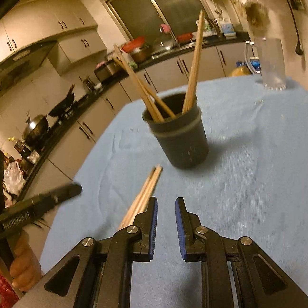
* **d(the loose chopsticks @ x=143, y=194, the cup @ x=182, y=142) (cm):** 10.5
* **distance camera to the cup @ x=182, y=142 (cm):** 19.3
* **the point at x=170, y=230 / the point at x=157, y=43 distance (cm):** 204.0
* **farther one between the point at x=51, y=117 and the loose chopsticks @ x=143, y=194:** point at x=51, y=117
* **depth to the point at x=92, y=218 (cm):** 25.3
